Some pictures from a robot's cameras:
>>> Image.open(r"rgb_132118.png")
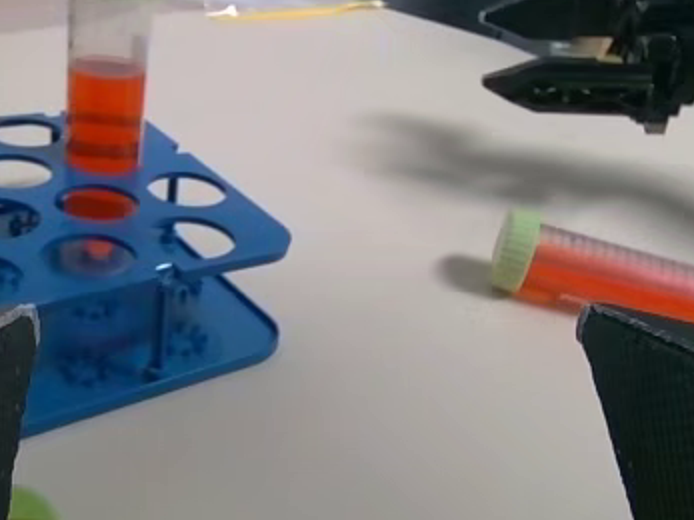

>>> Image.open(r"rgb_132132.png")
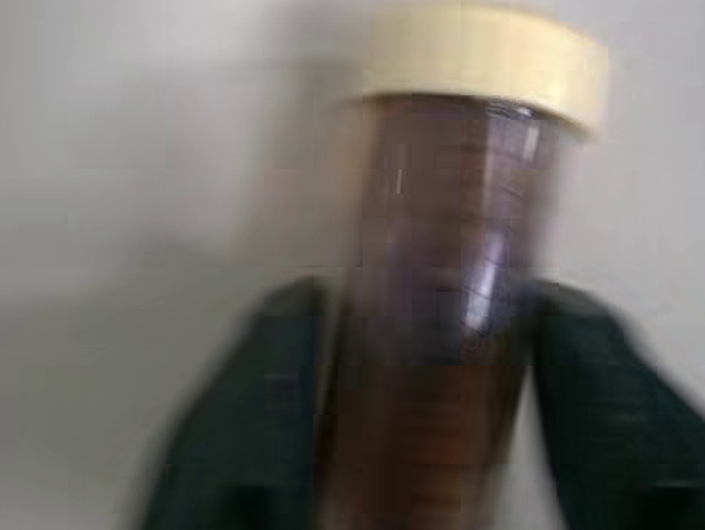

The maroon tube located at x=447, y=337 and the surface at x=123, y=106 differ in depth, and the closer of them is the maroon tube located at x=447, y=337.
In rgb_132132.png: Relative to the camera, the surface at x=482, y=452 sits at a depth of 8 cm.
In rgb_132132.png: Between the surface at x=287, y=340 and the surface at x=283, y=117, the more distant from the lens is the surface at x=283, y=117.
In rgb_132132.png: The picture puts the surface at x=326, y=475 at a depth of 9 cm.
